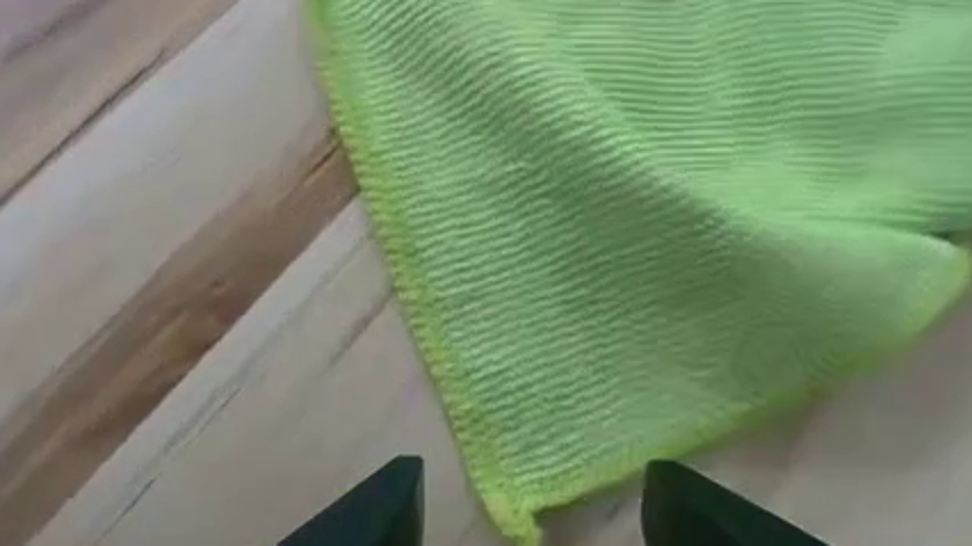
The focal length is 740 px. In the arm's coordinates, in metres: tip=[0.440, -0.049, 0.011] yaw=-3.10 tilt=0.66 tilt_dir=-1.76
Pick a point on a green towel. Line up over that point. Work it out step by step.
Green towel: at (685, 140)
Spot straight below the gripper: (524, 507)
Gap right in the picture ≈ 0.032 m
Gap up in the picture ≈ 0.070 m
Picture right, in the arm's axes = (cos(yaw), sin(yaw)) = (cos(-3.10), sin(-3.10)) = (-0.999, -0.042)
Picture up, in the arm's axes = (-sin(yaw), cos(yaw)) = (0.042, -0.999)
Move = gap right · picture right + gap up · picture up = 0.032 · (-0.999, -0.042) + 0.070 · (0.042, -0.999) = (-0.029, -0.071) m
New position = tip + move = (0.440, -0.049) + (-0.029, -0.071) = (0.411, -0.120) m
Length of the move = √((-0.029)² + (-0.071)²) = 0.077 m
Lined up already (within 0.02 m)? 0.077 ≥ 0.02, so no
